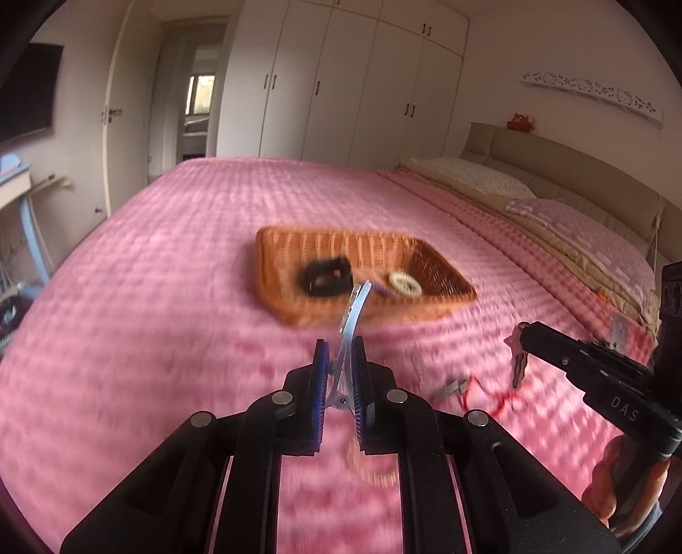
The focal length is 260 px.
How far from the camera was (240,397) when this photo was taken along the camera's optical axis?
205 mm

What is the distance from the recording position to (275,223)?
1.753ft

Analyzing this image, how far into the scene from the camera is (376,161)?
215.5 centimetres

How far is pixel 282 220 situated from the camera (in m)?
0.552

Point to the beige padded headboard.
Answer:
(567, 162)

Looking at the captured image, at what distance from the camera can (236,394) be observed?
0.678 feet

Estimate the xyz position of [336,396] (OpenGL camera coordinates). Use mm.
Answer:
(-2, -52, -111)

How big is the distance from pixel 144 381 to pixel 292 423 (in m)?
0.210

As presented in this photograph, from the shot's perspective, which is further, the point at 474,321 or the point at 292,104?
the point at 292,104

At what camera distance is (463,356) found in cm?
30.7

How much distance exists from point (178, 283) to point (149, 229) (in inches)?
8.83

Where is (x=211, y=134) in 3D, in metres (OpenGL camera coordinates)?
(-1.179, 1.351, -1.906)

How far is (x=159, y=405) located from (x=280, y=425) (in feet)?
0.601

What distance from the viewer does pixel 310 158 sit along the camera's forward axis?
199.1 cm

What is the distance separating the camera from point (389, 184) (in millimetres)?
1209

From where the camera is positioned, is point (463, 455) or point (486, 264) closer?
point (463, 455)

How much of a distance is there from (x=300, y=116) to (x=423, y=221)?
5.215 ft

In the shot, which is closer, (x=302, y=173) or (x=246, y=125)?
(x=302, y=173)

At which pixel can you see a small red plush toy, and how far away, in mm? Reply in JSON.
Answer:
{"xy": [520, 122], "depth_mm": 1271}
